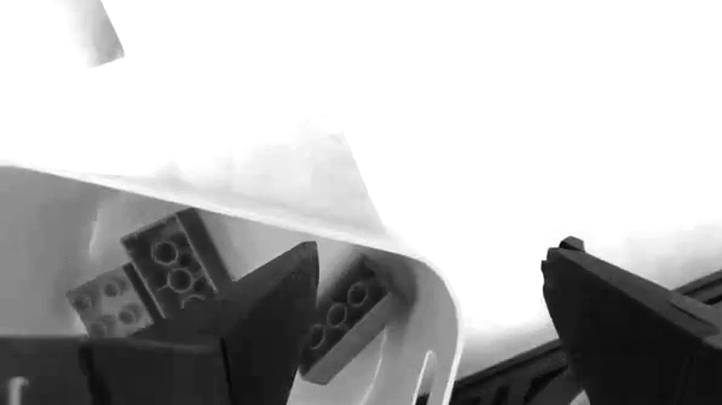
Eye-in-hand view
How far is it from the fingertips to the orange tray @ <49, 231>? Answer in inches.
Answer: 7.7 inches.
